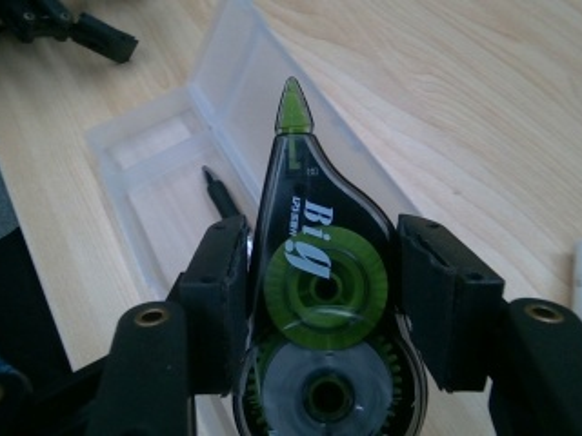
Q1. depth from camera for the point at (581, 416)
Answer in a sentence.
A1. From the look of it, the point at (581, 416) is 1.9 inches from the camera.

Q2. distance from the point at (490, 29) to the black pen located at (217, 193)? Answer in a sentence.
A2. The vector from the point at (490, 29) to the black pen located at (217, 193) has a length of 9.1 inches.

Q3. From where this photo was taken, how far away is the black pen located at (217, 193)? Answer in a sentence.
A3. From where the picture was taken, the black pen located at (217, 193) is about 9.2 inches away.

